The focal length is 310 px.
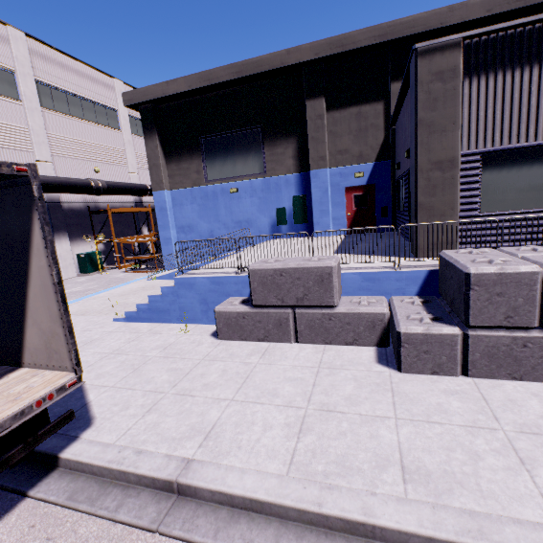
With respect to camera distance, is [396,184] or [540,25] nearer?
[540,25]

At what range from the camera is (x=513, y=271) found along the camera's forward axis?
4.60m

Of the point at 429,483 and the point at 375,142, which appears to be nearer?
the point at 429,483

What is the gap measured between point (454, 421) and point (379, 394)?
3.41 ft

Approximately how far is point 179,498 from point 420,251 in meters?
7.47

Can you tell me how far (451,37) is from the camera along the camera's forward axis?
698 cm

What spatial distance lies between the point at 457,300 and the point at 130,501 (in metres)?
5.58

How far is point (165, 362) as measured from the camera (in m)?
6.61

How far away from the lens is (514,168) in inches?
294

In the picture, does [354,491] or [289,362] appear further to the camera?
[289,362]

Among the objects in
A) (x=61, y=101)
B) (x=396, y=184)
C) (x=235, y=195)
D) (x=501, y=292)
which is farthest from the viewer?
(x=61, y=101)

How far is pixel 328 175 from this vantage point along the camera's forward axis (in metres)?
16.0

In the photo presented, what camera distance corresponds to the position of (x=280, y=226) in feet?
58.4

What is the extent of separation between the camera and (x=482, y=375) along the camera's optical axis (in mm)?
5029

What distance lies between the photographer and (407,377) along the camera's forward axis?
17.2ft

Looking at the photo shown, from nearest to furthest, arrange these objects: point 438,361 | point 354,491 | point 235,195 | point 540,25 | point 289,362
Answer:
point 354,491 → point 438,361 → point 289,362 → point 540,25 → point 235,195

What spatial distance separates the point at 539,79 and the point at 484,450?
7.95 meters

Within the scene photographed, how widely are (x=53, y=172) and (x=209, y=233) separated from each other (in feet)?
36.1

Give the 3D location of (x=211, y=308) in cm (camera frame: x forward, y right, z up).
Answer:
(859, -171, -105)

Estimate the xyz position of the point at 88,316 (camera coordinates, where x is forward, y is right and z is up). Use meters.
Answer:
(10.62, -6.41, -1.57)

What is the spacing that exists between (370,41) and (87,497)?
58.5ft

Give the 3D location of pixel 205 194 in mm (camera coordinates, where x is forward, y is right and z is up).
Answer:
(18744, -4083, 4706)

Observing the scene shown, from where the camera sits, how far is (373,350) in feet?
20.8
